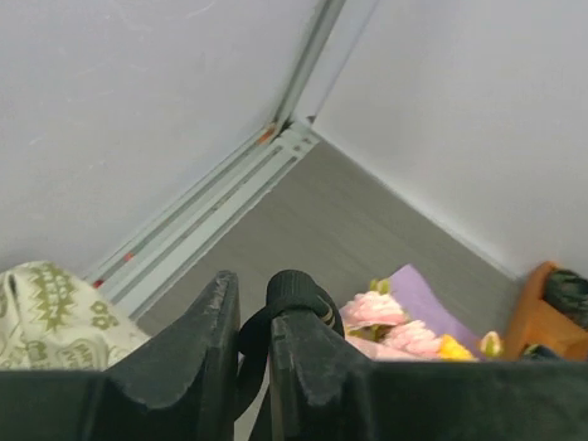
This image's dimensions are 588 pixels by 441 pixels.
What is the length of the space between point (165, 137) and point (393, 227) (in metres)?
0.39

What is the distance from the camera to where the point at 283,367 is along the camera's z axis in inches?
3.31

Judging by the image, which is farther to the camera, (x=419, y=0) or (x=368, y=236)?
(x=368, y=236)

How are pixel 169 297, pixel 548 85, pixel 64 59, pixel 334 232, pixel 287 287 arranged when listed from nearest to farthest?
1. pixel 287 287
2. pixel 64 59
3. pixel 169 297
4. pixel 548 85
5. pixel 334 232

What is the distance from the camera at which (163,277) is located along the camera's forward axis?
66.2cm

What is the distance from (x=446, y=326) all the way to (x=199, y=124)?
420 mm

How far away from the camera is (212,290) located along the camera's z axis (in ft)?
0.42

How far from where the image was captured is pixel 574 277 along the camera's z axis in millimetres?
795

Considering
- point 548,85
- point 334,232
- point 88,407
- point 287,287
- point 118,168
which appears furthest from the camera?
point 334,232

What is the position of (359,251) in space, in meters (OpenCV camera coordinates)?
(0.092, 0.044, 0.782)

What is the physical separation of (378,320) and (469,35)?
1.252 ft

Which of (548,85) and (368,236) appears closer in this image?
(548,85)

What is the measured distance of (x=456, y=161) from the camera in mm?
822

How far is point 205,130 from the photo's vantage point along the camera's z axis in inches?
27.24

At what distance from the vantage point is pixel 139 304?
2.064 feet

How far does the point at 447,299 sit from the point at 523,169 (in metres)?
0.21

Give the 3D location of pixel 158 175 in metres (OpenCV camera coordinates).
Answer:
(-0.165, -0.054, 0.651)

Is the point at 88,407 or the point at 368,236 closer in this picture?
the point at 88,407

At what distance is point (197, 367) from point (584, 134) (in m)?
0.75

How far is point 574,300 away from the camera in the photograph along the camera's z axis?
0.77m

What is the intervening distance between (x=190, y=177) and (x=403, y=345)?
366 mm

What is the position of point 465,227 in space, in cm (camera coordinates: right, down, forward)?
(26.8, 1.1, 87.4)

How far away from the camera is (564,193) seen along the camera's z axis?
76.7 cm
